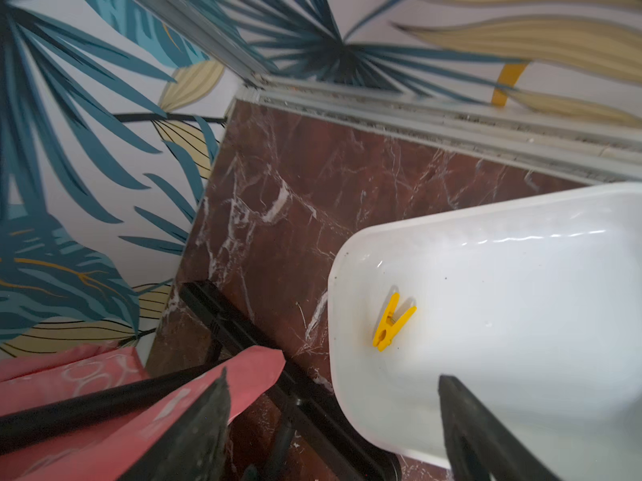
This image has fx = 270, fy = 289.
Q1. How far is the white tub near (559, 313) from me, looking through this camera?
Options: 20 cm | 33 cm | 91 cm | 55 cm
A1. 20 cm

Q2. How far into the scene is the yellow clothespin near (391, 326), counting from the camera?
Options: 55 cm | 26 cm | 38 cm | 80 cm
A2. 26 cm

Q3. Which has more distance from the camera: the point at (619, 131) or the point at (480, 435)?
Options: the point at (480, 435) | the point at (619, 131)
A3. the point at (619, 131)

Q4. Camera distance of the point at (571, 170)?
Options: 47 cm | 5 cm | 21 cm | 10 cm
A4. 21 cm

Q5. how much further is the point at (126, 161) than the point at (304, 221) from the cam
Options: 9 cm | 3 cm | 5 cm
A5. 9 cm

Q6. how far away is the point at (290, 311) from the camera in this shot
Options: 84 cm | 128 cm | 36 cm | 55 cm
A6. 36 cm

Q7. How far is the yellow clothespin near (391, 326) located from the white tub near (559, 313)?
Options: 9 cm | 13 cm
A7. 13 cm

